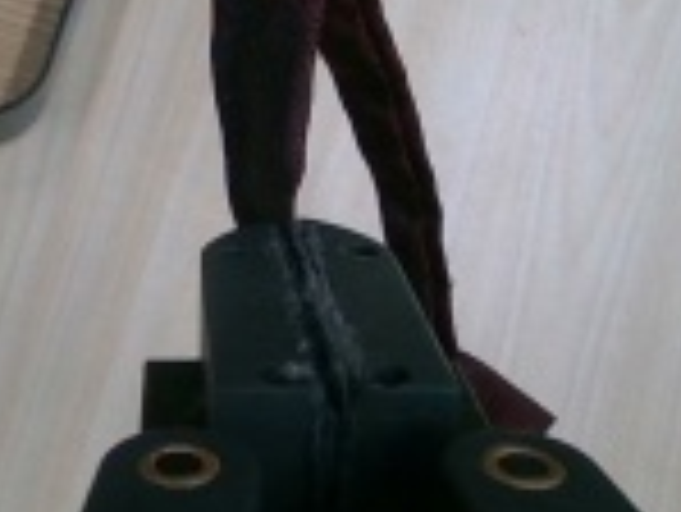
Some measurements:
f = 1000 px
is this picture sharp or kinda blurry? kinda blurry
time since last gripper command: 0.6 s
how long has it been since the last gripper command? 0.6 s
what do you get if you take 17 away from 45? 28
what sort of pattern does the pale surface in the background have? faint streaky wood grain
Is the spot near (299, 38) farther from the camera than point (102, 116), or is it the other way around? point (102, 116)
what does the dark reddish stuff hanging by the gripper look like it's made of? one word fabric
